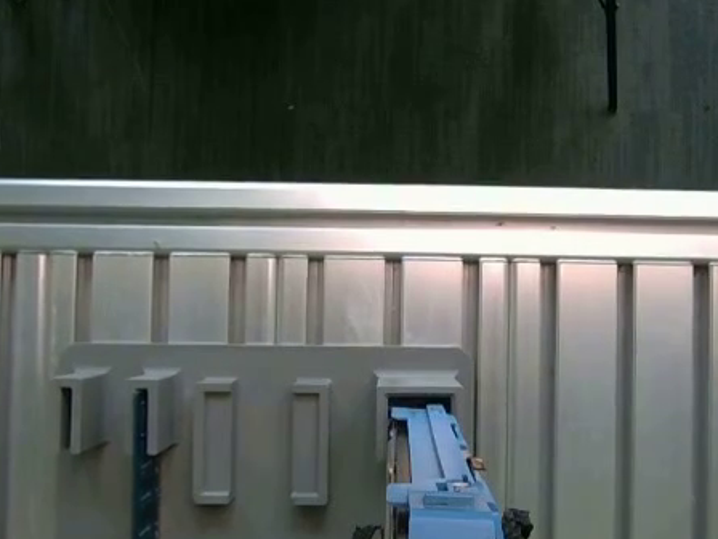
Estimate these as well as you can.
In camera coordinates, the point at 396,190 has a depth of 328 millimetres.
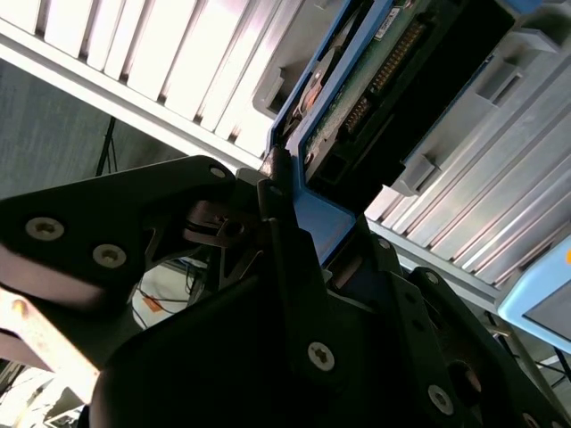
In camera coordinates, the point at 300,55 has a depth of 325 millimetres.
